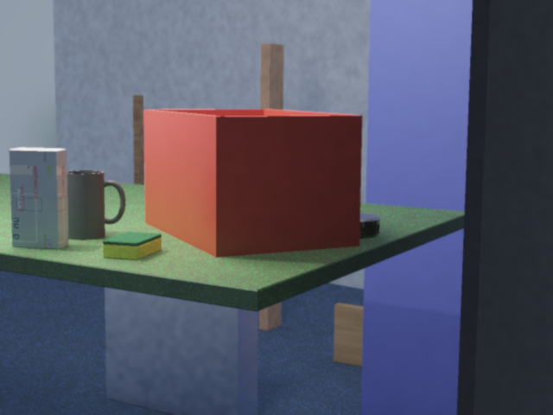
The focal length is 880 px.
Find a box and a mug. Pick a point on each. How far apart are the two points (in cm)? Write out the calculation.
Box: at (39, 198), depth: about 143.6 cm
Mug: at (90, 204), depth: about 152.3 cm
Offset in the image plane: about 6.5 cm
Depth offset = 152.3 - 143.6 = 8.7 cm
Total distance = sqrt(offset in the image plane^2 + depth offset^2) = sqrt(6.5^2 + 8.7^2) = 10.9 cm
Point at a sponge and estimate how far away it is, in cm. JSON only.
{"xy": [131, 245], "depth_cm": 135.4}
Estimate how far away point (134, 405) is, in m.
3.09
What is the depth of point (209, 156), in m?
1.39
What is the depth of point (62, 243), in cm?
145.6
